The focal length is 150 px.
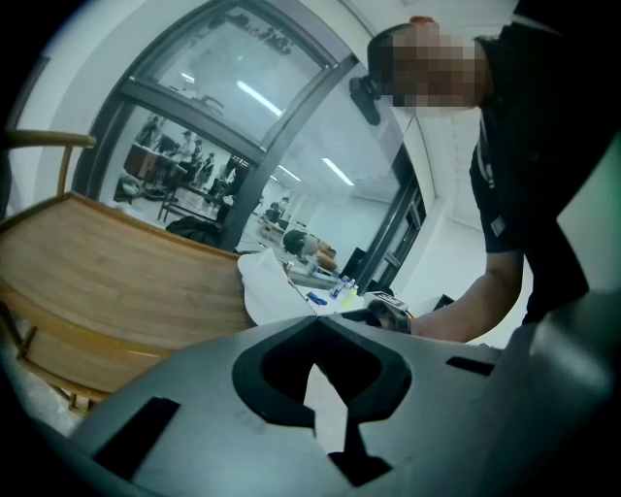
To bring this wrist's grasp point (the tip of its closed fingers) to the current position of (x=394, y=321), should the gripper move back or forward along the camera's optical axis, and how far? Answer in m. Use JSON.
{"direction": "forward", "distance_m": 0.083}

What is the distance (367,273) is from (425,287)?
74.60 inches

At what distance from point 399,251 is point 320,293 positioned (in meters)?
1.909

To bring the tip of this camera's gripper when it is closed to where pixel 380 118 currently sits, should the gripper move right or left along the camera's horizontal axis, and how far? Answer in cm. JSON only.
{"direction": "right", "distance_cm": 61.7}

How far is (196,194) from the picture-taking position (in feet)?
2.037

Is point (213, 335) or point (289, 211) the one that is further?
point (289, 211)

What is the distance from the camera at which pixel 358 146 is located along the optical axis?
1081 millimetres

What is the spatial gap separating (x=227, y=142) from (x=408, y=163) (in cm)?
186.9

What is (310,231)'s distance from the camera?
1208 mm

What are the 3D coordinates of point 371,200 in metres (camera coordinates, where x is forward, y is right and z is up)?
(1.518, 0.636, 0.512)

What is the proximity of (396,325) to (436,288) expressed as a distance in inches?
135.25

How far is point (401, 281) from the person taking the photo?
7.497 feet

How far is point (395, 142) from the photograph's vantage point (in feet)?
4.097

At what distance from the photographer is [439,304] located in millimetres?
2303

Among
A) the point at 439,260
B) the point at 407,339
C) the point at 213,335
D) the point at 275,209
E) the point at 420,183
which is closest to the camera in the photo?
the point at 407,339

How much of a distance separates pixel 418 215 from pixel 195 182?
278.4 cm

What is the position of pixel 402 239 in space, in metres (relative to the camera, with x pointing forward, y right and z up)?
(2.387, 1.586, 0.131)

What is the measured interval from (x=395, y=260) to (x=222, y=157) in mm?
2507

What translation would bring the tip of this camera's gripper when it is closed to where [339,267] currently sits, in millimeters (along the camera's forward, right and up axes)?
(1556, 287, -189)

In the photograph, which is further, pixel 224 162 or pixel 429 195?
pixel 429 195

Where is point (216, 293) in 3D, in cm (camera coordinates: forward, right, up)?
(23.3, -17.7, -8.6)

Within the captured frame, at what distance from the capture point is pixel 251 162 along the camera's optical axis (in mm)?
667

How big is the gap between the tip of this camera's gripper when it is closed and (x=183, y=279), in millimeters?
260

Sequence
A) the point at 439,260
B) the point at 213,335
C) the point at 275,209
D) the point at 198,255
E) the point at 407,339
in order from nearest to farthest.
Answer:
the point at 407,339, the point at 213,335, the point at 198,255, the point at 275,209, the point at 439,260

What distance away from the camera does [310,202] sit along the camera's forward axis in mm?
1077

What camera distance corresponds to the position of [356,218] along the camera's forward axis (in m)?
1.494

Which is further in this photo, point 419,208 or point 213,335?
point 419,208
